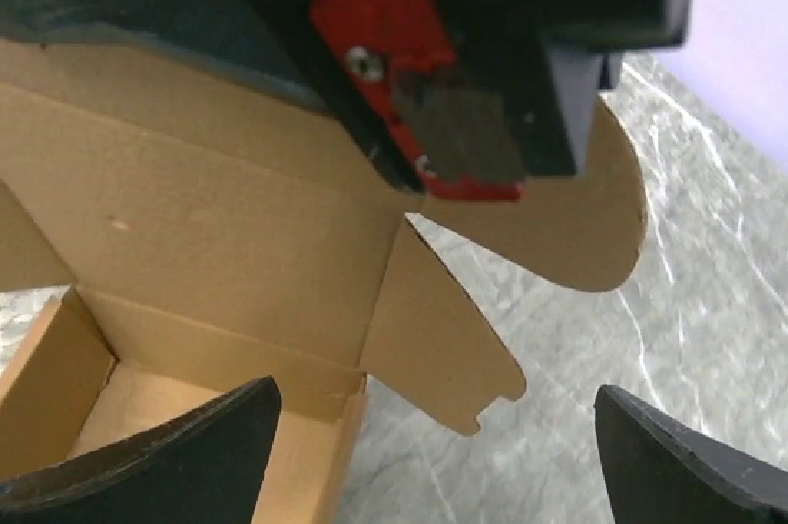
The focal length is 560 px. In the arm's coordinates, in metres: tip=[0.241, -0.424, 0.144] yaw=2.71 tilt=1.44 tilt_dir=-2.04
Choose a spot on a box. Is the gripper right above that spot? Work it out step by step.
Box: pixel (231, 245)
Going straight down, the gripper lands at: (434, 393)
Offset right in the image ≈ -0.057 m
Offset up in the image ≈ 0.029 m
Image right, in the arm's axes = (cos(yaw), sin(yaw)) = (cos(2.71), sin(2.71)) = (-0.908, 0.418)
Image up, in the arm's axes = (-sin(yaw), cos(yaw)) = (-0.418, -0.908)
Move = offset right × image right + offset up × image up = -0.057 × (-0.908, 0.418) + 0.029 × (-0.418, -0.908) = (0.040, -0.050) m
Target = tip + move = (0.241, -0.424) + (0.040, -0.050) = (0.281, -0.474) m
Length of the move = √(0.040² + (-0.050)²) = 0.064 m
Lined up (within 0.02 m)? 0.064 ≥ 0.02, so no
